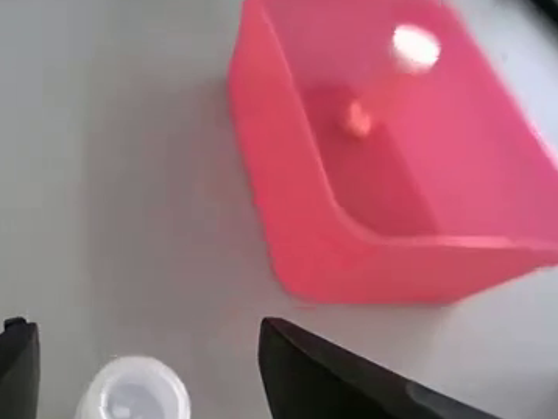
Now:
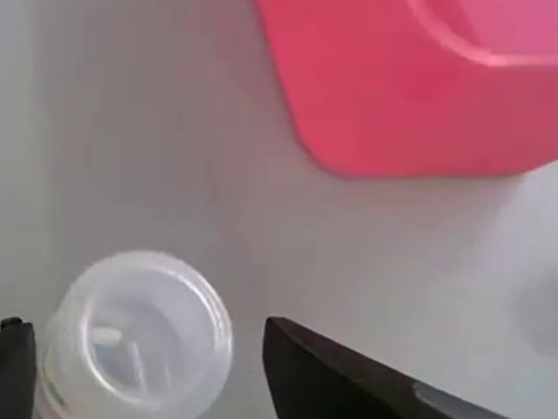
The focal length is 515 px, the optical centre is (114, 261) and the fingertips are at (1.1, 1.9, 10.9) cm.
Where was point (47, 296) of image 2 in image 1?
[80, 380]
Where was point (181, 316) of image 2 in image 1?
[164, 400]
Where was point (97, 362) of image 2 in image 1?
out of view
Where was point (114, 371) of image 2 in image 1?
out of view
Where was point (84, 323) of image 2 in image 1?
[103, 395]
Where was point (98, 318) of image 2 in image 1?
[114, 397]
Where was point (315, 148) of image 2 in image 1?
[288, 284]
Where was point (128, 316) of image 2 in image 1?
[134, 399]
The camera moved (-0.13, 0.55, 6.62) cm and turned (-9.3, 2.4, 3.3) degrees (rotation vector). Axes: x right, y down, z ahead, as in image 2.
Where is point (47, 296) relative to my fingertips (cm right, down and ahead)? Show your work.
In image 1: (80, 380)
Lens distortion: small
Corrected for the turn = (80, 380) rotated by (9.3, -2.4, -3.3) degrees = (64, 297)
Shift in x = 64 - 47 = 17 px
Pixels from centre = 64 - 114 = -50 px
Depth = (focal length · move right - pixels from centre · move ahead) / shift = (515 · (-0.13) - (-50) · 6.62) / 17 = (-66.95 - (-331)) / 17 = 264.05 / 17 = 15.5 cm
Right of the camera = (x - centre x) · depth / focal length = (47 - 114) · 15.5 / 515 = -2.0 cm
Down from the camera = (y - centre y) · depth / focal length = (296 - 261) · 15.5 / 515 = 1.1 cm
From the fingertips = (right, down, depth) - fingertips = (-2.0, 1.1, 15.5) - (1.1, 1.9, 10.9) = (-3.1, -0.8, 4.6) cm
Is that point where the fingertips would close? no
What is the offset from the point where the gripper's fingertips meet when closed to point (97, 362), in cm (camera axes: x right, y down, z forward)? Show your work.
In image 1: out of view, so can't triangulate
Estimated depth ≈ 10.5 cm
Right of the camera = (x - centre x) · depth / focal length = (97 - 114) · 10.5 / 515 = -0.3 cm
Down from the camera = (y - centre y) · depth / focal length = (362 - 261) · 10.5 / 515 = 2.1 cm
From the fingertips = (right, down, depth) - fingertips = (-0.3, 2.1, 10.5) - (1.1, 1.9, 10.9) = (-1.4, 0.2, -0.4) cm
Is that point where the fingertips would close? yes
